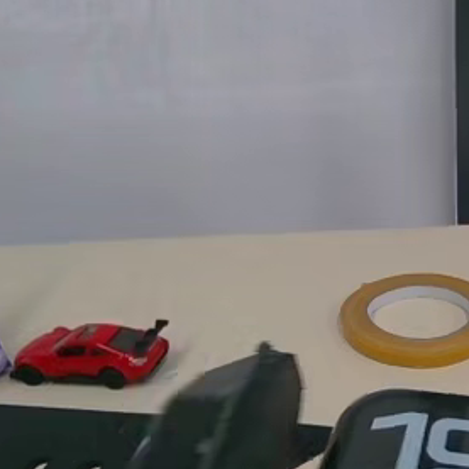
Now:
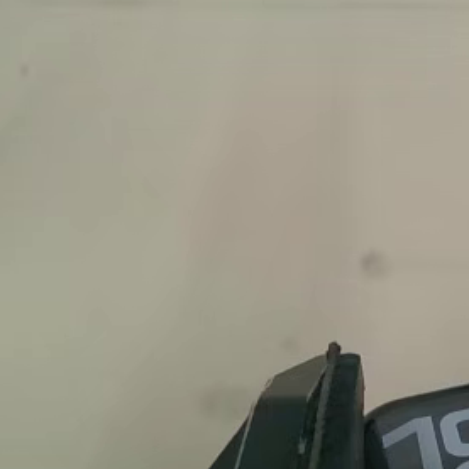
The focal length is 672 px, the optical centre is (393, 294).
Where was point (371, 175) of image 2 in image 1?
out of view
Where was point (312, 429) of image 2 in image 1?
on the gripper
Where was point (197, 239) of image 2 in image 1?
out of view
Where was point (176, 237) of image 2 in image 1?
out of view
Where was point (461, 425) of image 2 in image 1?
on the gripper
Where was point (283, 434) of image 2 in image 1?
on the gripper
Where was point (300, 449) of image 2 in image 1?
on the gripper
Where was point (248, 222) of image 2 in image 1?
out of view
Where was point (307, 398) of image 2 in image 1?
on the gripper
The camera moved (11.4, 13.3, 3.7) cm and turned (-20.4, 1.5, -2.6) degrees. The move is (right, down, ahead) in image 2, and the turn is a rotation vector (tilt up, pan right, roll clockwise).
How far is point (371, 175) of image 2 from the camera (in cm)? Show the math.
In image 1: out of view, so can't triangulate
Depth by eye ≈ 19.6 cm
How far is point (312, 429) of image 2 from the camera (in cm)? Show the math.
In image 1: it moves with the camera, so can't triangulate
Depth by eye ≈ 7.3 cm
